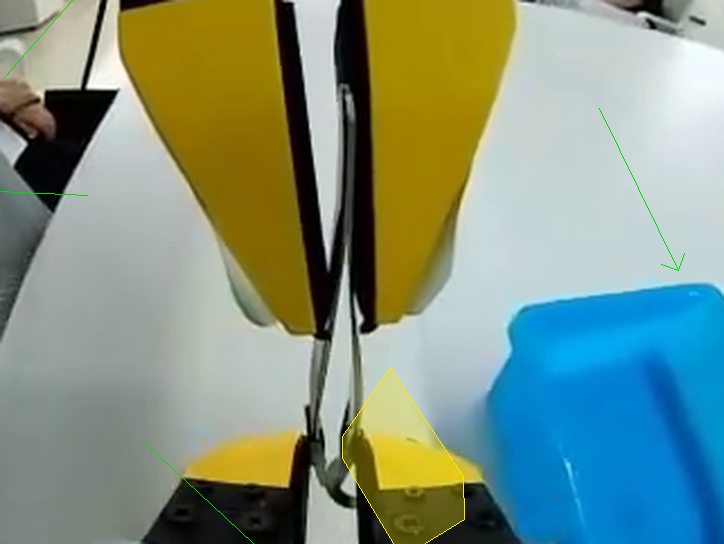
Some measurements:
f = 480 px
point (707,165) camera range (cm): 36.5
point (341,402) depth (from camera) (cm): 19.4
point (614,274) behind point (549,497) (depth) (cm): 11.8
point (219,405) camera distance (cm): 18.7
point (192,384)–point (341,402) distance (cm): 6.3
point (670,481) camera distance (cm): 17.1
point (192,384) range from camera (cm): 19.1
